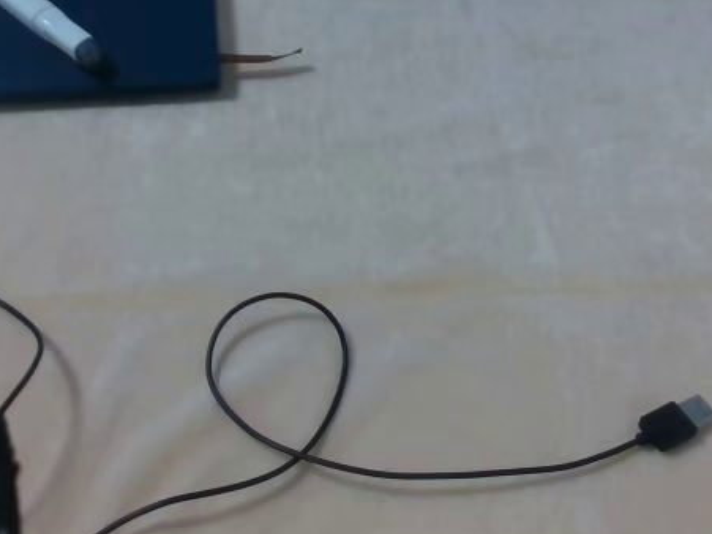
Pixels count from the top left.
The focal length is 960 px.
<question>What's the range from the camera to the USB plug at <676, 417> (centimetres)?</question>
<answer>39.4 cm</answer>
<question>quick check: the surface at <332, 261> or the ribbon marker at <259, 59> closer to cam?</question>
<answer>The surface at <332, 261></answer>
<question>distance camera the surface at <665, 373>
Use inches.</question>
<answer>16.5 in</answer>
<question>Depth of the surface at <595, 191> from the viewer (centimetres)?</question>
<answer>47.9 cm</answer>
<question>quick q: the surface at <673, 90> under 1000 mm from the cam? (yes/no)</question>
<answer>Yes</answer>
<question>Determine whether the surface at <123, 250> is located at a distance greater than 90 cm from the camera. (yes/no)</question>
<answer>No</answer>
